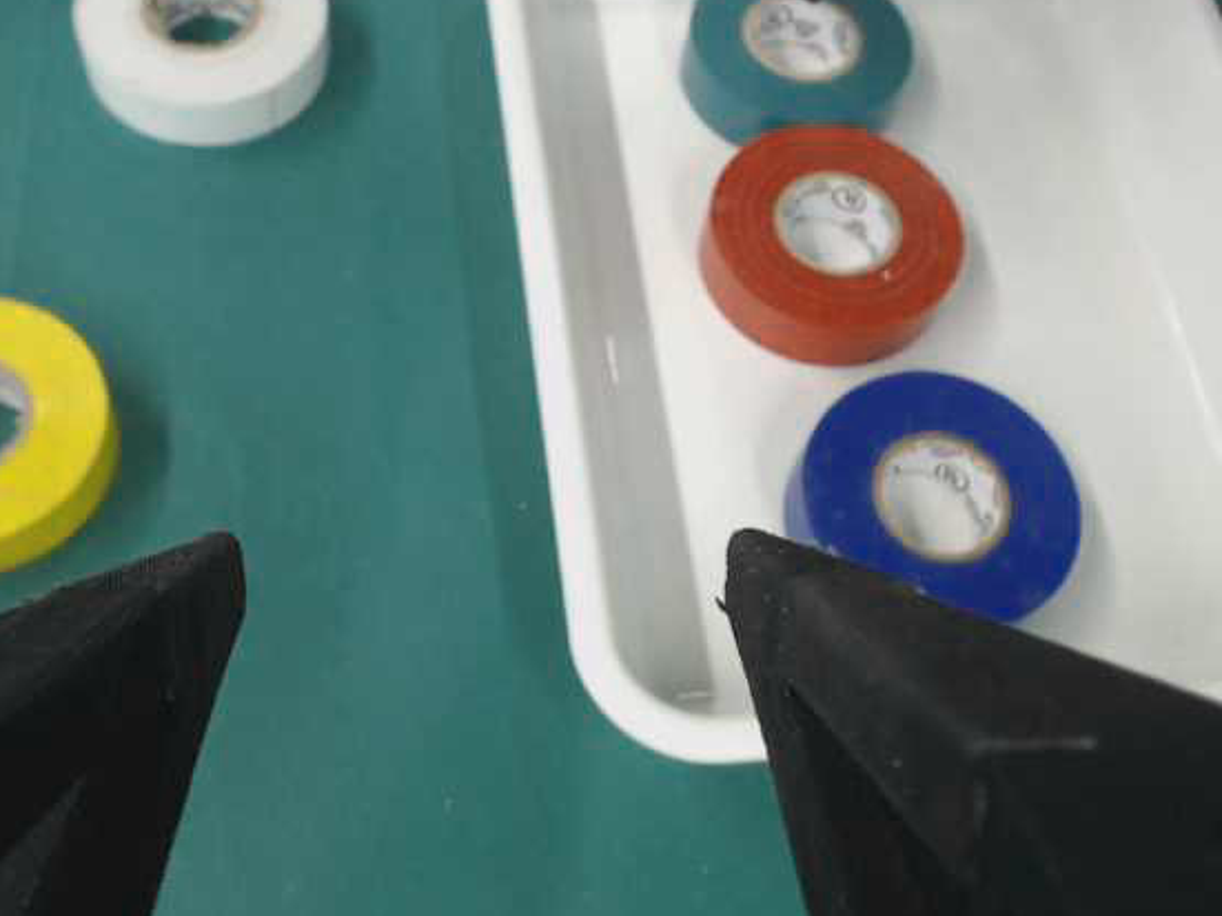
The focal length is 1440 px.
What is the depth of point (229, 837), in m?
0.33
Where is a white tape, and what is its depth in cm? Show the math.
Position in the image: (198, 56)
Opposite edges: (85, 57), (327, 57)
Span in pixels = 327 - 85 = 242 px
Actual span: about 6.8 cm
Depth = focal length * actual span / span in pixels = 1440 * 6.8 / 242 = 40.5 cm
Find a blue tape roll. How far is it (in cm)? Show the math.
Position in the image: (934, 435)
Opposite edges: (814, 431), (1078, 542)
Span in pixels = sqrt((1078 - 814)^2 + (542 - 431)^2) = 286 px
Actual span: about 7.2 cm
Depth = focal length * actual span / span in pixels = 1440 * 7.2 / 286 = 36.3 cm
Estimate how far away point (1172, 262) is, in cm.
42.7
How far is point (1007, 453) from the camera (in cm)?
37.4
